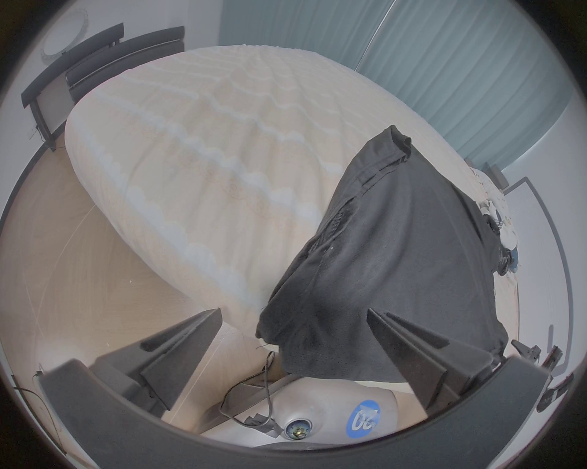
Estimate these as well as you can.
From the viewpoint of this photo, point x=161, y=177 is 103 mm away.
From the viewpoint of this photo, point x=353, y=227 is 132 mm away.
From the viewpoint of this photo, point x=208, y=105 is 151 mm away.
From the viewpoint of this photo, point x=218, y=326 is 86 mm away.
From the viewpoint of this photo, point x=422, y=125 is 569 mm away.
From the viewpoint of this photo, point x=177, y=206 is 101 mm away.
